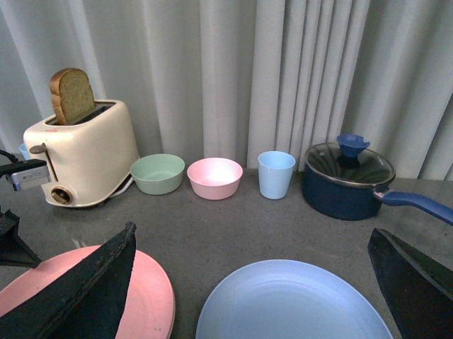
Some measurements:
Look at the pink plate at pixel (148, 316): is the light blue plate at pixel (272, 299) to its left or its right in the photo? right
Is the gripper's fingertip position past the pink plate at pixel (148, 316) after moving 0.25 m forward? yes
